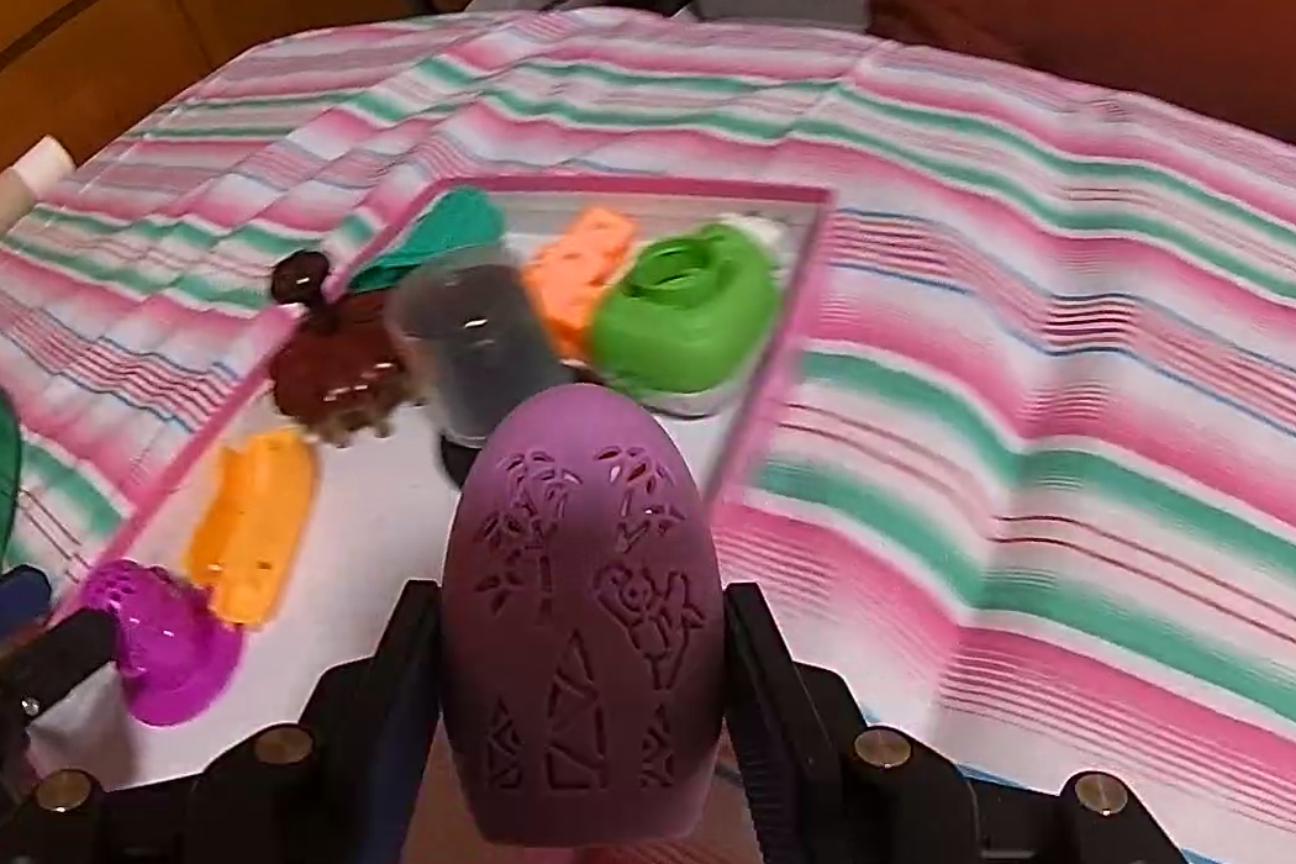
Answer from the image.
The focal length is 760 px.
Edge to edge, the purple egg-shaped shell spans 41 millimetres.
